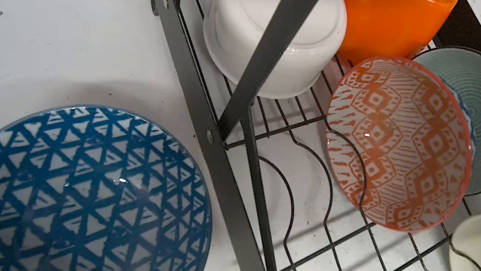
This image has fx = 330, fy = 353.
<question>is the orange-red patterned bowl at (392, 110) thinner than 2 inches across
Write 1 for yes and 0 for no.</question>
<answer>0</answer>
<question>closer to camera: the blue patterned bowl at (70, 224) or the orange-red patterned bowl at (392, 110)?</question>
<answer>The blue patterned bowl</answer>
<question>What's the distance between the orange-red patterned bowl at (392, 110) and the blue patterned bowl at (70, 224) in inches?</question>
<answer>About 9.4 inches</answer>
